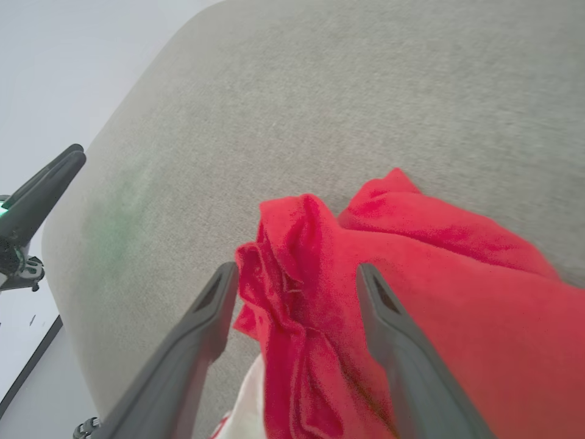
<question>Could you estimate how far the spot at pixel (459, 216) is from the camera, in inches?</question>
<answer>~4.8 inches</answer>
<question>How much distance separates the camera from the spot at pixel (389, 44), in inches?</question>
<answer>~8.7 inches</answer>
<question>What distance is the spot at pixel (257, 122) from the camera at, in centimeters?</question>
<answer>~24.9 centimeters</answer>
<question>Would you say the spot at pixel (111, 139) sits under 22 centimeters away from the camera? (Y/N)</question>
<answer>N</answer>
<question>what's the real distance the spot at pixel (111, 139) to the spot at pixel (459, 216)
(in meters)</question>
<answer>~0.450 meters</answer>
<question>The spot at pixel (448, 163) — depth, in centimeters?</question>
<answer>~15.7 centimeters</answer>
